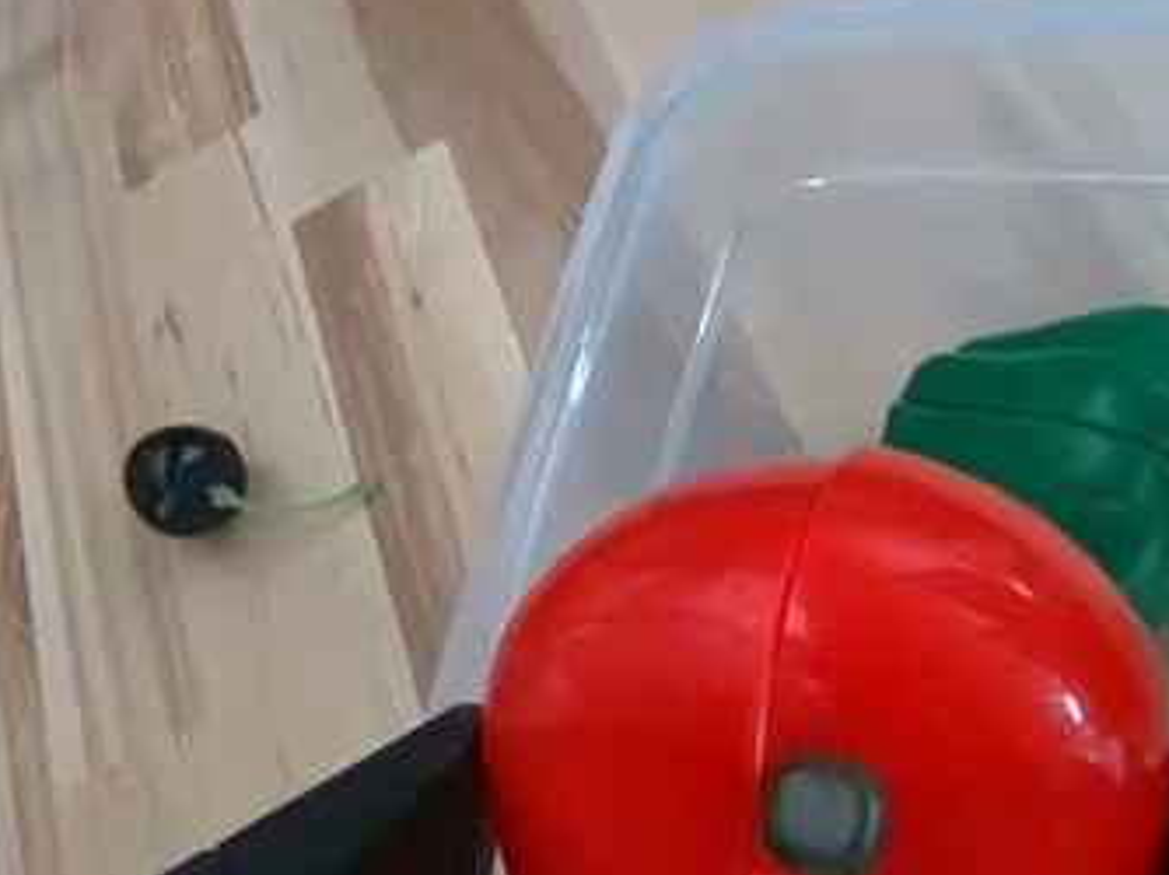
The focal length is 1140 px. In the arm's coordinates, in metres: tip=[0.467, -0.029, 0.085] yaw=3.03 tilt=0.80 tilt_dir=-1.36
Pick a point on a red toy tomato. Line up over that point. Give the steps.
Red toy tomato: at (824, 813)
Going straight down, the gripper lands at: (829, 748)
Error right in the picture ≈ 0.005 m
Error up in the picture ≈ -0.010 m
Picture right, in the arm's axes = (cos(yaw), sin(yaw)) = (cos(3.03), sin(3.03)) = (-0.994, 0.111)
Picture up, in the arm's axes = (-sin(yaw), cos(yaw)) = (-0.111, -0.994)
Move = error right × picture right + error up × picture up = 0.005 × (-0.994, 0.111) + (-0.010) × (-0.111, -0.994) = (-0.004, 0.010) m
New position = tip + move = (0.467, -0.029) + (-0.004, 0.010) = (0.463, -0.019) m
Length of the move = √((-0.004)² + 0.010²) = 0.011 m
Already lined up (within 0.02 m)? 0.011 < 0.02, so yes
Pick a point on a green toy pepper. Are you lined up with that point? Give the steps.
Green toy pepper: at (1083, 442)
Going straight down, the gripper lands at: (829, 748)
Error right in the picture ≈ 0.028 m
Error up in the picture ≈ 0.049 m
Picture right, in the arm's axes = (cos(yaw), sin(yaw)) = (cos(3.03), sin(3.03)) = (-0.994, 0.111)
Picture up, in the arm's axes = (-sin(yaw), cos(yaw)) = (-0.111, -0.994)
Move = error right × picture right + error up × picture up = 0.028 × (-0.994, 0.111) + 0.049 × (-0.111, -0.994) = (-0.033, -0.046) m
New position = tip + move = (0.467, -0.029) + (-0.033, -0.046) = (0.434, -0.075) m
Length of the move = √((-0.033)² + (-0.046)²) = 0.057 m
Lined up (within 0.02 m)? 0.057 ≥ 0.02, so no
